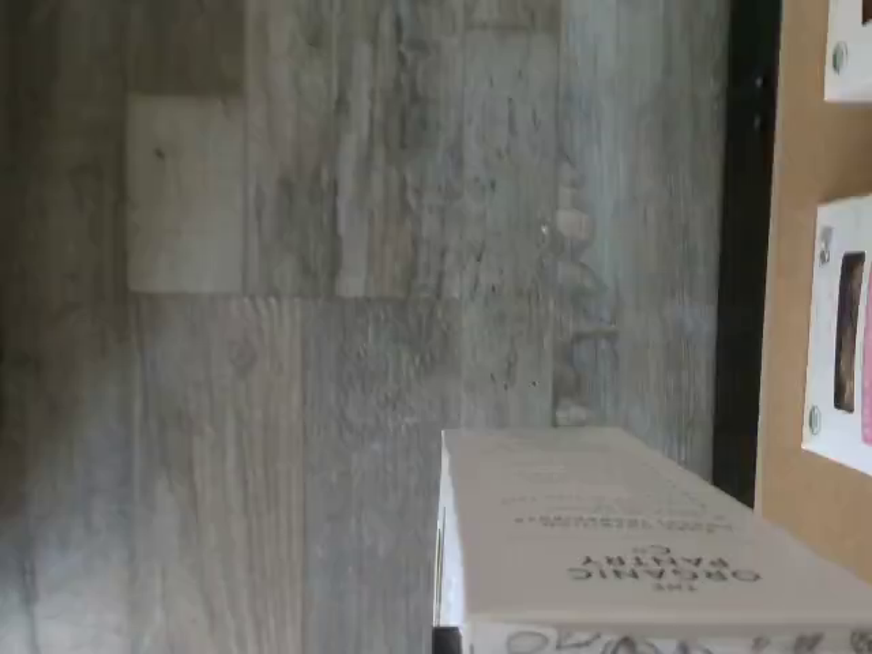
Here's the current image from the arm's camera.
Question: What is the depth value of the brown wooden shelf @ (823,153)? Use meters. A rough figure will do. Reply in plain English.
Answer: The brown wooden shelf @ (823,153) sits 0.40 metres from the camera.

